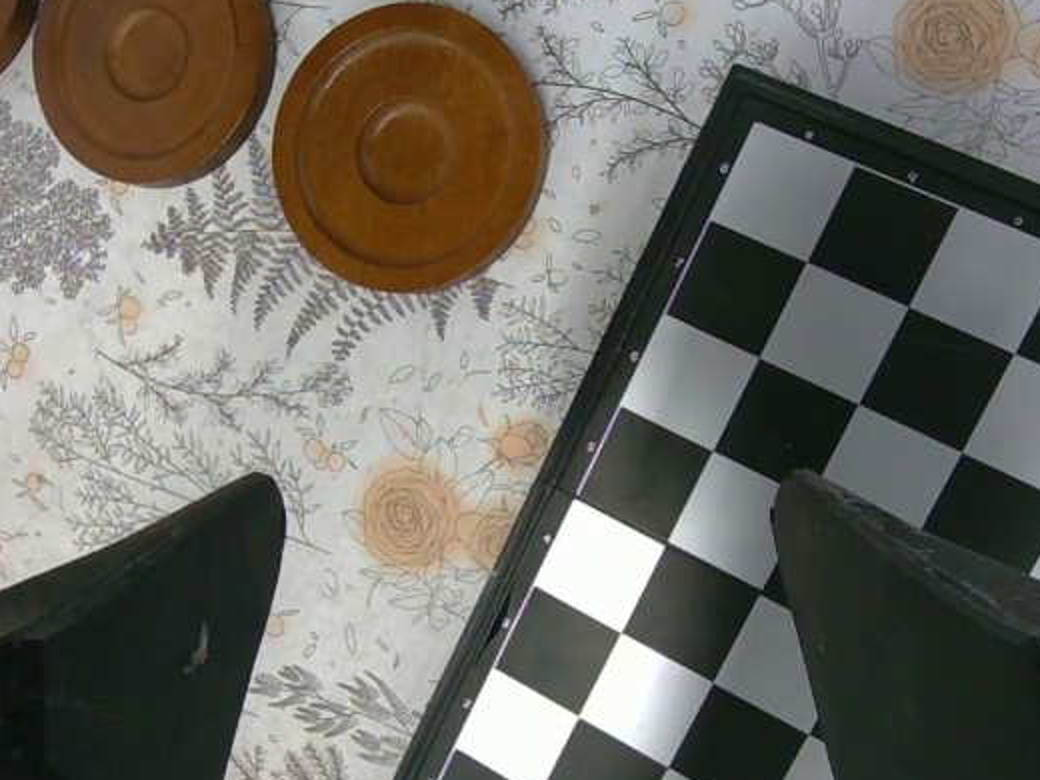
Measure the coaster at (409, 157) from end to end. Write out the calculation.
Physical size ~ 10.8 cm
Edges: (410, 5), (410, 291)
Size in pixels = 291 - 5 = 286 px
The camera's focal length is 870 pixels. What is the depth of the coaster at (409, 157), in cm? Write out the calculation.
Depth = focal length * physical size / size in pixels = 870 * 10.8 / 286 = 32.9 cm
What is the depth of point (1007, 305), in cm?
27.5
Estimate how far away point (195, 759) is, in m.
0.11
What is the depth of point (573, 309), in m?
0.33
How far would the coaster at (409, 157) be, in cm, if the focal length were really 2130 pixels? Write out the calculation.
Depth = focal length * physical size / size in pixels = 2130 * 10.8 / 286 = 80.4 cm
